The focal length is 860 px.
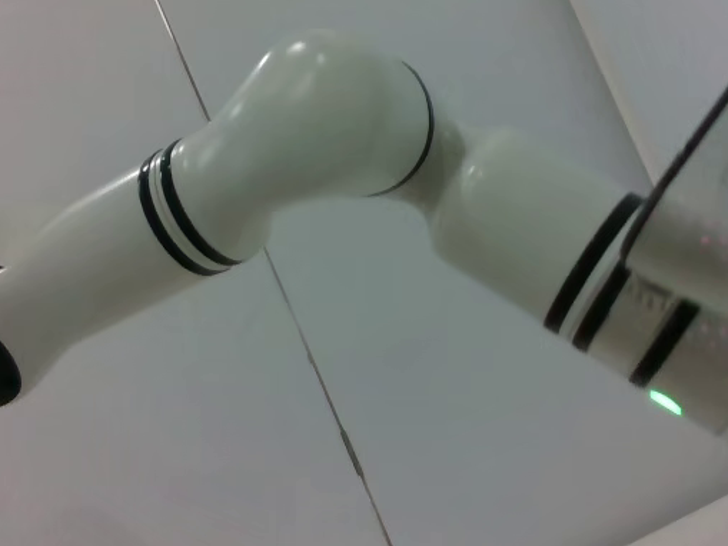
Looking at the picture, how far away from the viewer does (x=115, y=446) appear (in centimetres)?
84.6

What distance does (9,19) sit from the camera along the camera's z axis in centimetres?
88.2

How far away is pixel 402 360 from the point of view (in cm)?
89.3

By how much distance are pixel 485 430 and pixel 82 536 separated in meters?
0.409

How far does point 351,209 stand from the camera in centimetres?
89.7

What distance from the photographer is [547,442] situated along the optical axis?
2.956 feet

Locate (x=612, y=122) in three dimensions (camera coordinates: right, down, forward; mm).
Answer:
(271, -164, 948)

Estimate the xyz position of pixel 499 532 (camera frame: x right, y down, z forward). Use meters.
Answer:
(0.139, 0.265, 0.885)

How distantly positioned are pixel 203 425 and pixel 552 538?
37.3 centimetres

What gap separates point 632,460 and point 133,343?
52.6 cm

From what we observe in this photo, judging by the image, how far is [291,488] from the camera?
0.866m

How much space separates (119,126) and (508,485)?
1.777 ft

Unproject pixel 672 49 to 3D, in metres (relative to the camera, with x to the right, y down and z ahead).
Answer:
(0.301, -0.219, 0.854)

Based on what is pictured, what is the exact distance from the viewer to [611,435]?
90.8cm

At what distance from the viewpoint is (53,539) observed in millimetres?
828

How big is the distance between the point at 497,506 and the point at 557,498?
64 millimetres

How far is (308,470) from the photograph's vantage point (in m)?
0.871

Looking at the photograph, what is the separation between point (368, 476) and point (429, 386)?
0.364 ft
